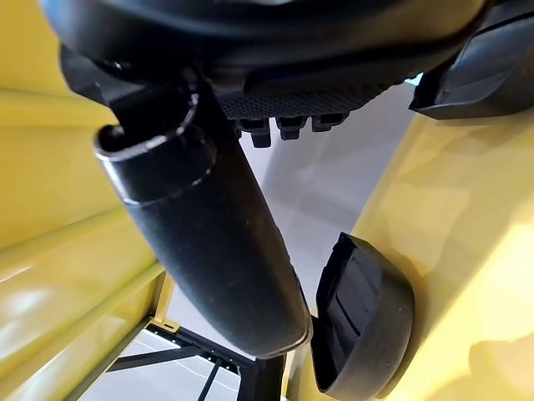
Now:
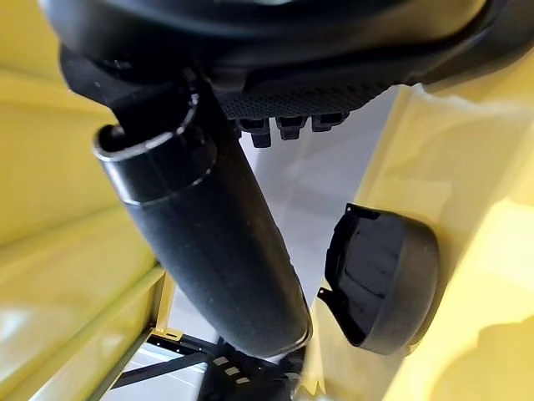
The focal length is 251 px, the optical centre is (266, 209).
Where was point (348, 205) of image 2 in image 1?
[342, 234]
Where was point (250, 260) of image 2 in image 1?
on the gripper
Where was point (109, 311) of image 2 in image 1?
[110, 301]
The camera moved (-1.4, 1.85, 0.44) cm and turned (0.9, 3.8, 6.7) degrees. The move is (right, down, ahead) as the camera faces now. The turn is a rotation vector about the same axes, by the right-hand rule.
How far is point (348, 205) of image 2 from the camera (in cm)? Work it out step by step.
In image 1: (342, 234)
Lens distortion: small
Corrected for the turn = (342, 234) rotated by (-0.9, -3.8, -6.7) degrees = (327, 230)
Shift in y = 230 - 205 = 25 px
Pixels from centre = 230 - 209 = 21 px
Depth = (focal length × move down - pixels from centre × move ahead) / shift = (251 × 1.85 - 21 × 0.44) / 25 = (464.35 - 9.24) / 25 = 455.11 / 25 = 18.2 cm
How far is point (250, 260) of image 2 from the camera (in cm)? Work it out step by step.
In image 1: it moves with the camera, so can't triangulate
Estimated depth ≈ 6.5 cm
